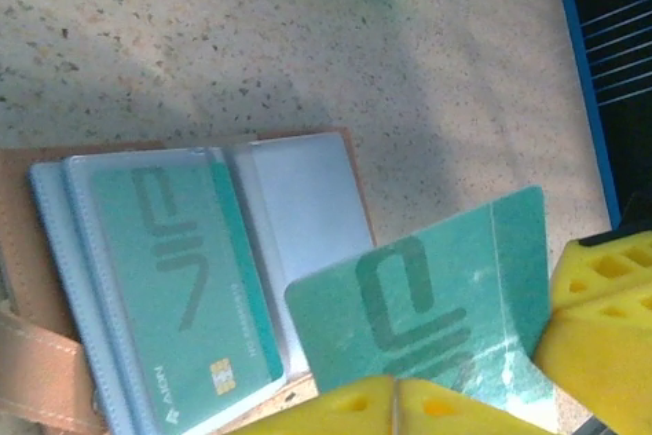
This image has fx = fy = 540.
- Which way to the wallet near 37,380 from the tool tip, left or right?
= left
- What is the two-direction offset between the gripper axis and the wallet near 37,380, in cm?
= 9.4 left; 3.0 down
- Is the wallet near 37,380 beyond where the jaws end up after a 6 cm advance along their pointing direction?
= no
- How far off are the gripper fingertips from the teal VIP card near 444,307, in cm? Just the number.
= 2.2
